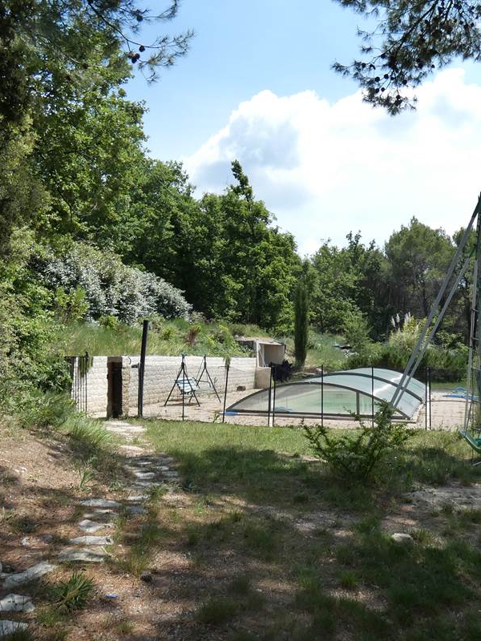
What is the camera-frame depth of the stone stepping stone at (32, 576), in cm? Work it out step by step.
Edge pixels: (2, 584), (54, 565)
Actual size across the view ≈ 29.9 cm
Apparent size = √((54 - 2)² + (584 - 565)²) = 55 px
Focal length ≈ 540 px
Distance = focal length × actual size / apparent size = 540 × 29.9 / 55 = 293.6 cm
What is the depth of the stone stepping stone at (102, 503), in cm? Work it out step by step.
Edge pixels: (80, 502), (120, 505)
Actual size across the view ≈ 34.2 cm
Apparent size = √((120 - 80)² + (505 - 502)²) = 40 px
Distance = focal length × actual size / apparent size = 540 × 34.2 / 40 = 461.7 cm
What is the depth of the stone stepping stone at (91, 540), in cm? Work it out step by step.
Edge pixels: (69, 539), (112, 540)
Actual size across the view ≈ 27.9 cm
Apparent size = √((112 - 69)² + (540 - 539)²) = 43 px
Distance = focal length × actual size / apparent size = 540 × 27.9 / 43 = 350.4 cm
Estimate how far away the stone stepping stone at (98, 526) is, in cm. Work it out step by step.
Edge pixels: (77, 525), (113, 528)
Actual size across the view ≈ 25.6 cm
Apparent size = √((113 - 77)² + (528 - 525)²) = 36 px
Distance = focal length × actual size / apparent size = 540 × 25.6 / 36 = 384.0 cm
